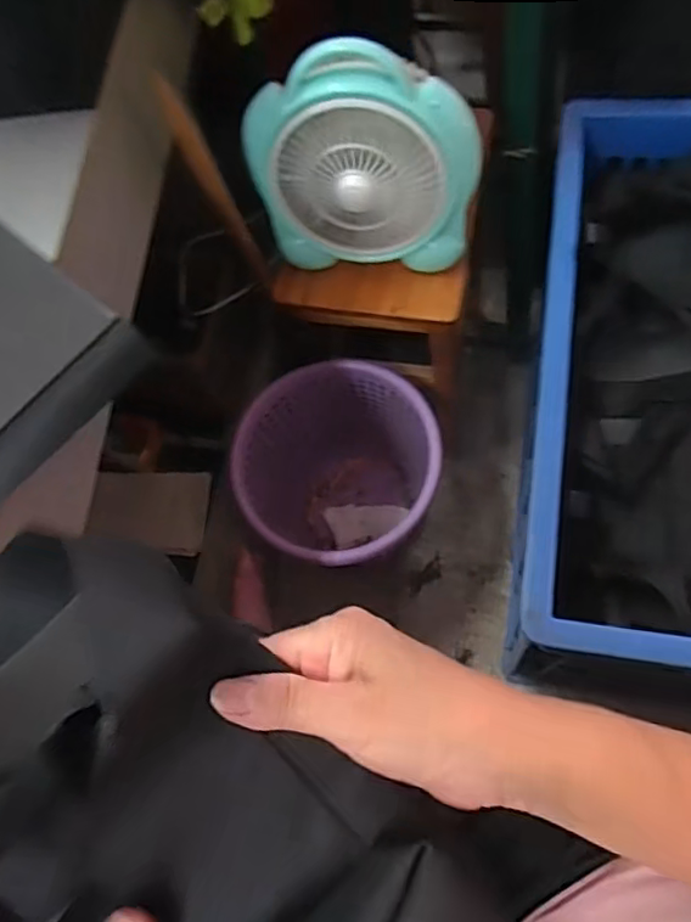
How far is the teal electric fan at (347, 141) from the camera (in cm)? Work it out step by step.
Edge pixels: (242, 152), (483, 152)
True size ≈ 25.5 cm
Size in pixels = 483 - 242 = 241 px
Focal length ≈ 700 px
Distance from the camera = focal length × true size / size in pixels = 700 × 25.5 / 241 = 74.1 cm
